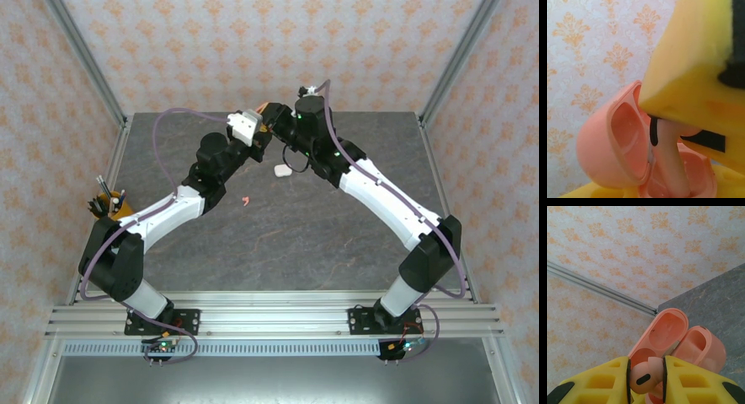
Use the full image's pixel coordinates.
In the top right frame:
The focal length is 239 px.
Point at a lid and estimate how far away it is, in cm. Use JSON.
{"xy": [615, 143], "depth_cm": 5.5}
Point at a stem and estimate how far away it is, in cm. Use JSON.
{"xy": [669, 165], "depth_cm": 6.3}
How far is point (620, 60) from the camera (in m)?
0.455
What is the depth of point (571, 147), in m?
0.443
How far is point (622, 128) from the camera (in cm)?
6.9
